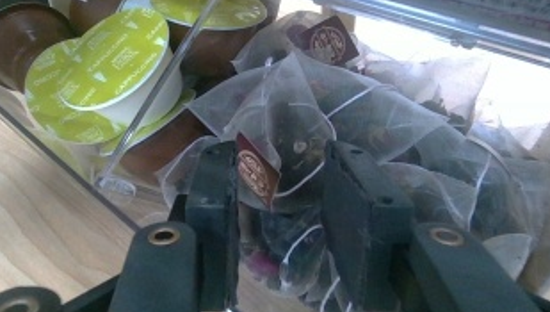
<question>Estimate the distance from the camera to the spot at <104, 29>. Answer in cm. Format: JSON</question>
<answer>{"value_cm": 16.2}</answer>
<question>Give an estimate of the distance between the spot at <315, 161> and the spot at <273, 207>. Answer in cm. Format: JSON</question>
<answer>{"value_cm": 2.0}</answer>
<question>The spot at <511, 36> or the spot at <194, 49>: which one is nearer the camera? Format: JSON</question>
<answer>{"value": "spot at <511, 36>"}</answer>
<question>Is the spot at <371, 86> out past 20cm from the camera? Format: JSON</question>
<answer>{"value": false}</answer>
